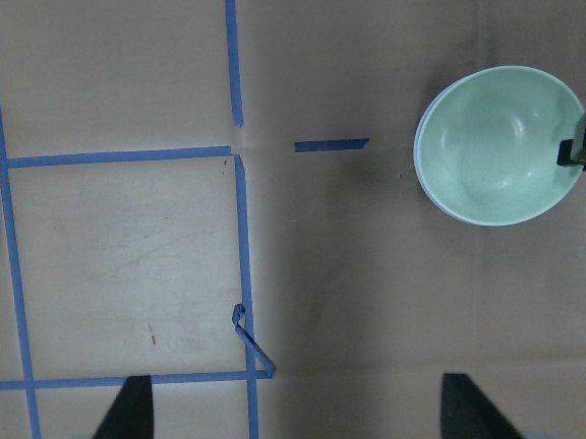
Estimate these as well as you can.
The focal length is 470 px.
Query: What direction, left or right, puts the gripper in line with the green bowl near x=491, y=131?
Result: The answer is right.
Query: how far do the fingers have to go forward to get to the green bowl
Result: That'd be 31.0cm.
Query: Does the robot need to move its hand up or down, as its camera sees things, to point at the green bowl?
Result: Up, as the camera sees it.
